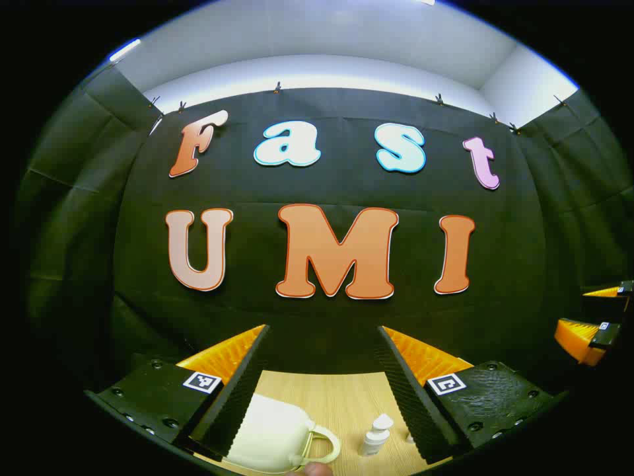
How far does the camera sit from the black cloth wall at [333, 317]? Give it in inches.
Its depth is about 27.6in.
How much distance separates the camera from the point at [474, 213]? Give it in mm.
Approximately 694mm.
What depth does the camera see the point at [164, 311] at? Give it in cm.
Estimated at 70.9cm.
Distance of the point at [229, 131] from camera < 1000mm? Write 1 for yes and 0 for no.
1
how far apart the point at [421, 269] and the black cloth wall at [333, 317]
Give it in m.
~0.377m
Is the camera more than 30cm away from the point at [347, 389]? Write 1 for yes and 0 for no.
1
